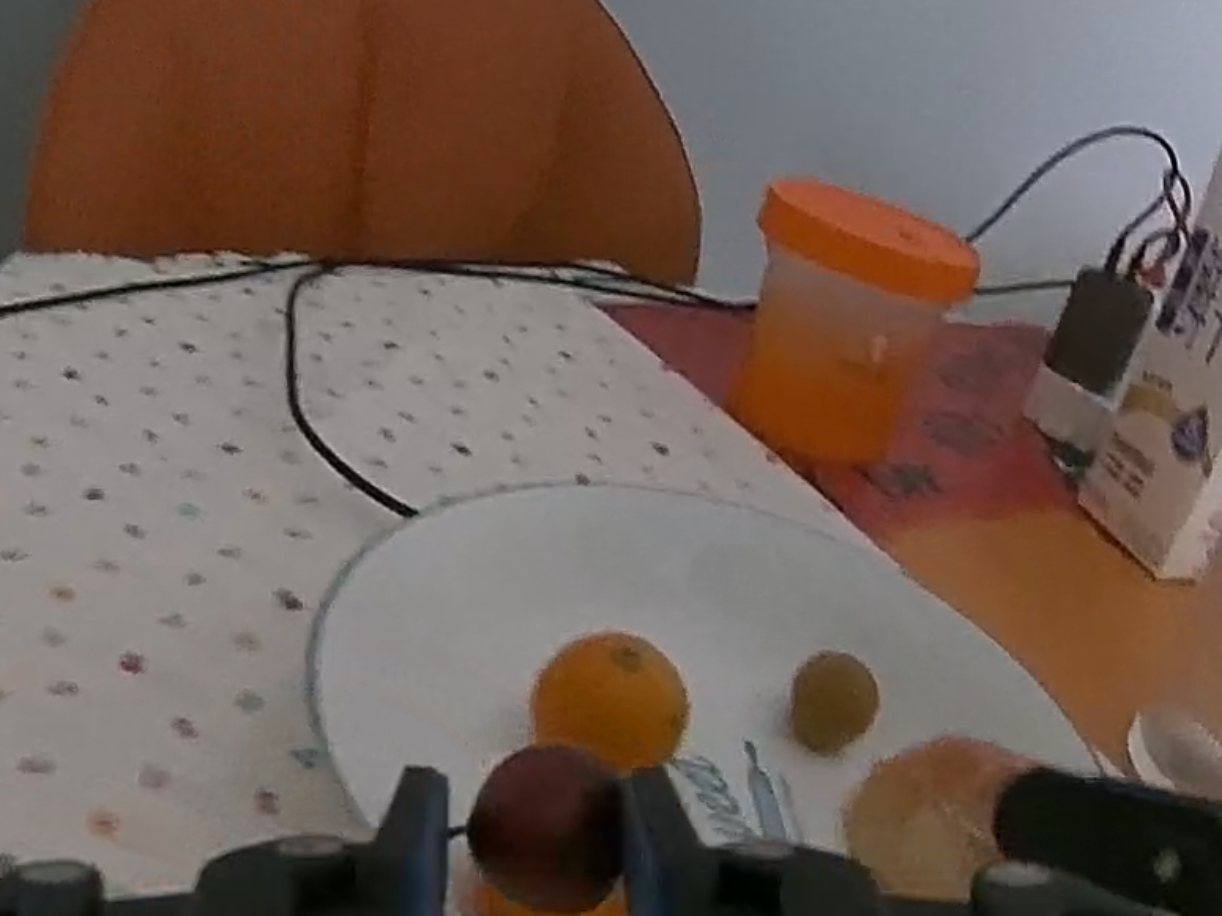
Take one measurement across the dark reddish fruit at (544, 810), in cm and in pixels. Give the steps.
Real span ≈ 2.1 cm
Edge pixels: (544, 746), (544, 910)
Apparent span = 910 − 746 = 164 px
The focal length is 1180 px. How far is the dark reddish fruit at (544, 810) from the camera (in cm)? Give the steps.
Depth = focal length × real span ÷ apparent span = 1180 × 2.1 ÷ 164 = 15.1 cm
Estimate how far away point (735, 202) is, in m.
1.176
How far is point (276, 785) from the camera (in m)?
0.265
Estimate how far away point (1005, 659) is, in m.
0.319
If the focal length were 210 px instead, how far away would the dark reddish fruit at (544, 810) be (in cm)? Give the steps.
Depth = focal length × real span ÷ apparent span = 210 × 2.1 ÷ 164 = 2.7 cm
